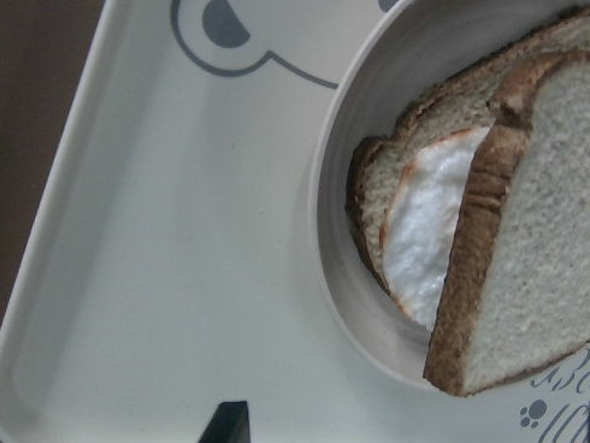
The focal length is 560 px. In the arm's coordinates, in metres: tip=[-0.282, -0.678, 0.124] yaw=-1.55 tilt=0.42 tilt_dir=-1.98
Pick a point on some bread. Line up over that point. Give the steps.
Bread: pixel (553, 179)
Going straight down, the gripper lands at: (326, 301)
Error right in the image ≈ 0.076 m
Error up in the image ≈ 0.053 m
Image right, in the arm's axes = (cos(yaw), sin(yaw)) = (cos(-1.55), sin(-1.55)) = (0.021, -1.000)
Image up, in the arm's axes = (-sin(yaw), cos(yaw)) = (1.000, 0.021)
Move = error right × image right + error up × image up = 0.076 × (0.021, -1.000) + 0.053 × (1.000, 0.021) = (0.055, -0.075) m
New position = tip + move = (-0.282, -0.678) + (0.055, -0.075) = (-0.227, -0.753) m
Length of the move = √(0.055² + (-0.075)²) = 0.093 m
Lined up before the move (within 0.02 m)? 0.093 ≥ 0.02, so no
